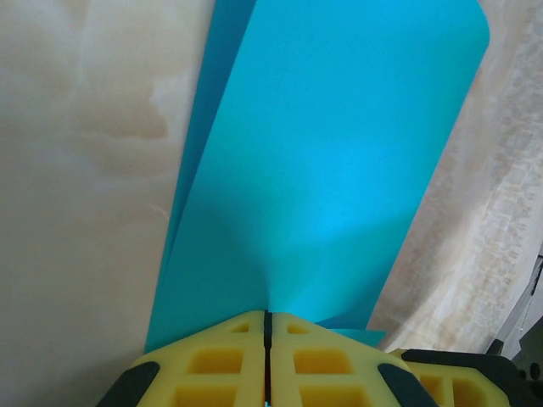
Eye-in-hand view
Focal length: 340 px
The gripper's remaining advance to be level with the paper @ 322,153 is 17mm.
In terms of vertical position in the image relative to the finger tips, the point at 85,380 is further down.
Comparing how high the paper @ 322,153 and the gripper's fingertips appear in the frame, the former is higher.
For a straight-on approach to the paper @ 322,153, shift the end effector 14mm to the right and 46mm up.
